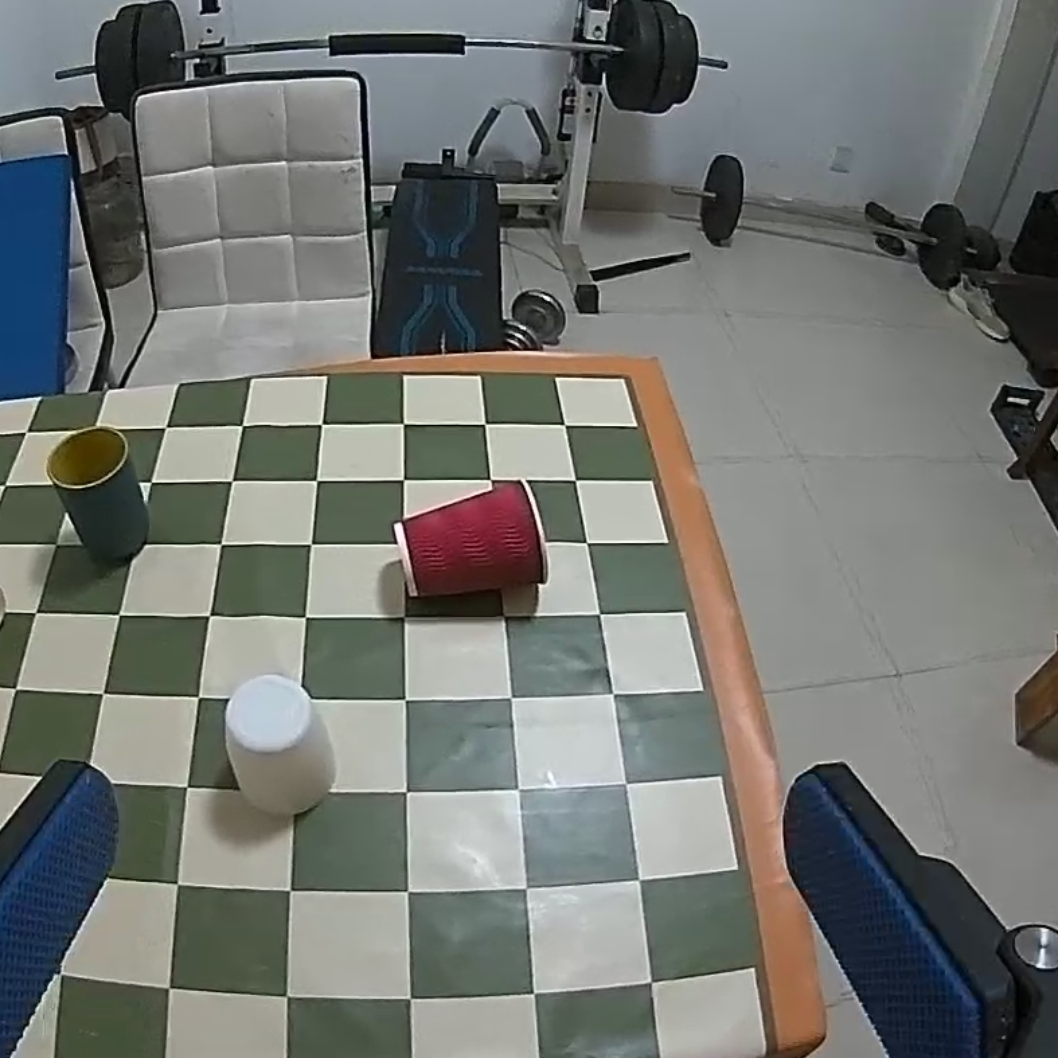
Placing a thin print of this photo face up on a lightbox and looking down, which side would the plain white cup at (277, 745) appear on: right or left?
left
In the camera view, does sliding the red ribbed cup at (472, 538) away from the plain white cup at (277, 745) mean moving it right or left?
right
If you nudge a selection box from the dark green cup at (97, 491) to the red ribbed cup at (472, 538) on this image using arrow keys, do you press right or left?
right
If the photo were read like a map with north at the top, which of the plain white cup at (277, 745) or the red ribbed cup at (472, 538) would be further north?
the red ribbed cup
